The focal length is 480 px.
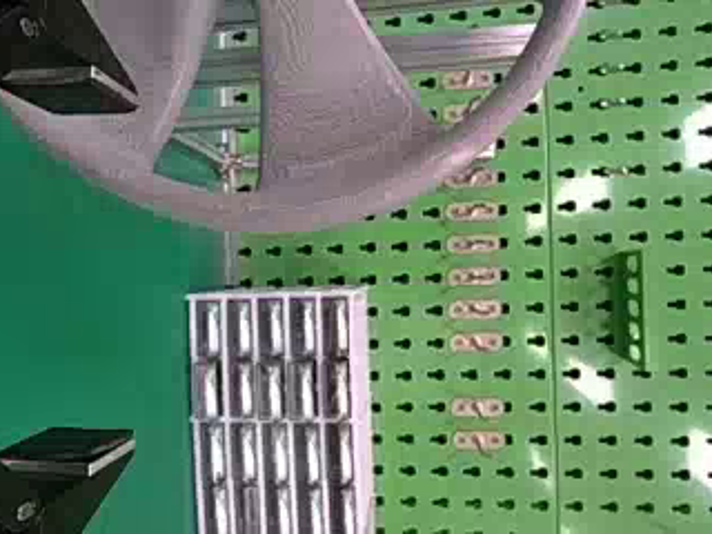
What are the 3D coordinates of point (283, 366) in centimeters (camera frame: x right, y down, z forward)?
(-8.4, 11.6, 56.3)

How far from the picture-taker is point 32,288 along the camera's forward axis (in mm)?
368

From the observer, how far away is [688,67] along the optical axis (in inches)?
25.12

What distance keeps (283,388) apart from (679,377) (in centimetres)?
52.6

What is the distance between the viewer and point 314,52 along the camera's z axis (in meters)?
0.187

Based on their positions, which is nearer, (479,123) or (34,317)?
(479,123)

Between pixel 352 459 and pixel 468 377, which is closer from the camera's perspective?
pixel 352 459

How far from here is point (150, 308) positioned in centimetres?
52.7

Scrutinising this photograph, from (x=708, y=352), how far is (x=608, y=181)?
26.5 cm

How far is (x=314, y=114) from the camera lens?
0.637 ft

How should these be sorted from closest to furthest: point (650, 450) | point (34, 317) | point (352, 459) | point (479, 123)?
point (479, 123), point (34, 317), point (352, 459), point (650, 450)

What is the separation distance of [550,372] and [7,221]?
0.633m

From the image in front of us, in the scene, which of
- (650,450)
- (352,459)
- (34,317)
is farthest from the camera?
(650,450)

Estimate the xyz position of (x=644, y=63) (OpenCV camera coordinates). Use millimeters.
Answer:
(392, -277, 646)

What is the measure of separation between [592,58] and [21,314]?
72.4 centimetres

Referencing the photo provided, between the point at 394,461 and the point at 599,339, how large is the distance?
33.3 cm

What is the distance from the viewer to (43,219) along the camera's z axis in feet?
1.255

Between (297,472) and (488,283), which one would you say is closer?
(297,472)

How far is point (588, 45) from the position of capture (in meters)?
0.656

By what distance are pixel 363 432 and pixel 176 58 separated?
51.4 centimetres

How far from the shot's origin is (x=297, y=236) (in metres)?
0.715

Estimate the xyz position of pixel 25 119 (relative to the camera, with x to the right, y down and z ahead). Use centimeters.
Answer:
(-11.8, -5.3, 17.2)

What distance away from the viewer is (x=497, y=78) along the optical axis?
26.87 inches
